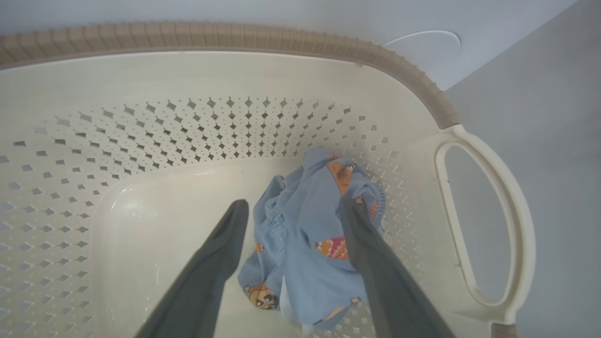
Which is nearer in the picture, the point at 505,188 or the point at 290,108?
the point at 505,188

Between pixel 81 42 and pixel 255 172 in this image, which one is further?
pixel 255 172

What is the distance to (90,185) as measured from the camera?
0.172 meters

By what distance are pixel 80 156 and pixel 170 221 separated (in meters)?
0.100

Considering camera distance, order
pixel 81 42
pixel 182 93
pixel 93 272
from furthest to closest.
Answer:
pixel 93 272, pixel 182 93, pixel 81 42

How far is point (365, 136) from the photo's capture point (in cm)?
17.3

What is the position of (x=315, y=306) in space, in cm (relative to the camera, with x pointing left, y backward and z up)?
(-1.0, -14.6, -9.0)

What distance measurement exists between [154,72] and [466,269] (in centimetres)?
20.3

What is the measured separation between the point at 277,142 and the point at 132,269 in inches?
6.97

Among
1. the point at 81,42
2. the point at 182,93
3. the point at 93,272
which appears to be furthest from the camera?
the point at 93,272

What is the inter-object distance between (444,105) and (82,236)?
0.908 feet

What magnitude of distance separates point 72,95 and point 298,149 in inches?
6.08

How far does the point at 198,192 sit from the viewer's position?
23.2 cm

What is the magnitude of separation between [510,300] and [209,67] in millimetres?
194

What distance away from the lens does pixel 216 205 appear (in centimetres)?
23.6

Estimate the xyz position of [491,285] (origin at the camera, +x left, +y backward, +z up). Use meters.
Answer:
(-0.233, -0.274, -0.148)

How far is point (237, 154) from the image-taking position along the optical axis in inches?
8.37

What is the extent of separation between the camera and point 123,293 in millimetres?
202

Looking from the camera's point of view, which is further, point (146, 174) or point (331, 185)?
point (146, 174)

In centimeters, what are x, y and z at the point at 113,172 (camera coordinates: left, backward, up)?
(14.8, -18.1, -0.7)

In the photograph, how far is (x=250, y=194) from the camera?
0.241 metres

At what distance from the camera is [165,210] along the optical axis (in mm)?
224

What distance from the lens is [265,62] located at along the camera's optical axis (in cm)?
12.9
